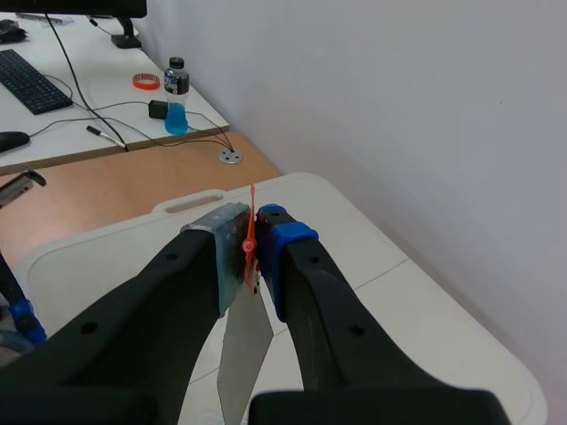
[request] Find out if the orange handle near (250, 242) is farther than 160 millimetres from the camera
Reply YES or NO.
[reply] NO.
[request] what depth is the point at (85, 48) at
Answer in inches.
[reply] 53.7 inches.
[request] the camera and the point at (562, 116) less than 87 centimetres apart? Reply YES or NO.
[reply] YES.
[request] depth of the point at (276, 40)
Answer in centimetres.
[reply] 89.8 centimetres.
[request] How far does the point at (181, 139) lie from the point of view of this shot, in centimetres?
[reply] 109.1 centimetres.
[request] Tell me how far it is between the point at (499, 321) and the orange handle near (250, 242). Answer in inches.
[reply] 28.3 inches.
